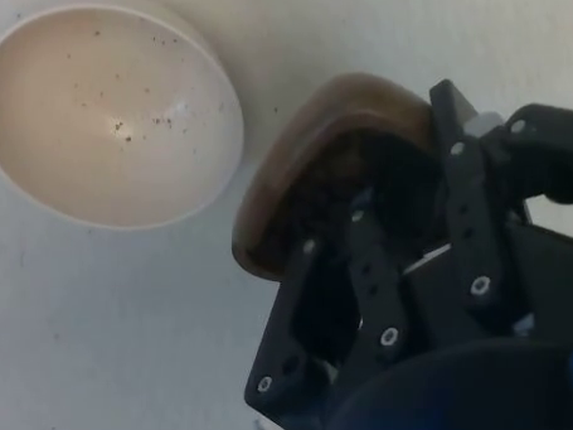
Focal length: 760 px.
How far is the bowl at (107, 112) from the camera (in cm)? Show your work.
Real size ≈ 11.8 cm
Opposite edges: (53, 5), (163, 224)
Size in the image = √((163 − 53)² + (224 − 5)²) = 245 px
Depth = focal length × real size ÷ size in the image = 760 × 11.8 ÷ 245 = 36.6 cm
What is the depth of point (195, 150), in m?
0.405
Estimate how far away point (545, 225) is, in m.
0.479
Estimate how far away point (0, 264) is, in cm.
46.8
